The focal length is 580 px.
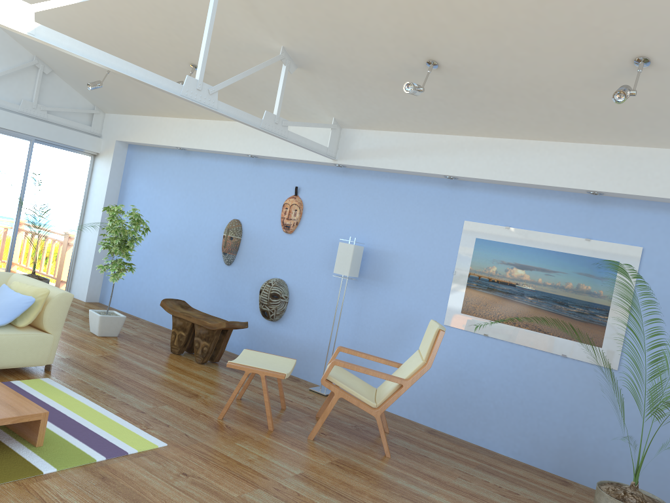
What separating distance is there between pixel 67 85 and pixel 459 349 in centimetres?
595

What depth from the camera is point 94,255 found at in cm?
777

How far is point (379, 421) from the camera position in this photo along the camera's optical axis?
4.18m

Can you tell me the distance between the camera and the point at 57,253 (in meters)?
7.79

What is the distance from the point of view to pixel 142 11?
5.20 meters

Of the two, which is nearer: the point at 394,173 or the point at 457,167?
the point at 457,167

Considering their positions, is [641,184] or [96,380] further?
[96,380]

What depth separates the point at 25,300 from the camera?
439cm

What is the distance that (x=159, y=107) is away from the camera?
702cm

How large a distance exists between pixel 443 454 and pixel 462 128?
265 cm

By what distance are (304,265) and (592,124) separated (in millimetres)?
3055

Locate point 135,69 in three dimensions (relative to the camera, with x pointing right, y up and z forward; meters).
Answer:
(-1.29, 1.18, 3.76)

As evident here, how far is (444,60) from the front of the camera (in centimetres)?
420

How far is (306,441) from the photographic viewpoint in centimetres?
418

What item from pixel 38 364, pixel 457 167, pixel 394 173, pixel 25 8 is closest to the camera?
pixel 25 8

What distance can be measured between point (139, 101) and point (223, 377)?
3.69 m

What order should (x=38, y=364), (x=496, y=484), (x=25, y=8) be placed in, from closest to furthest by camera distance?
(x=25, y=8) → (x=496, y=484) → (x=38, y=364)

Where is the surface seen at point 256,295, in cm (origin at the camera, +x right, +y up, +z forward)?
(-87, -48, 638)

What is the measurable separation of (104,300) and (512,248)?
556 centimetres

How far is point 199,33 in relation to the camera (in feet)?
16.9

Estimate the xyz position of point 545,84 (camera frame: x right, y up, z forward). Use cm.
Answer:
(146, 115, 402)

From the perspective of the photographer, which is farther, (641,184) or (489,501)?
(641,184)

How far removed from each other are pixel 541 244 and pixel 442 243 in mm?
866
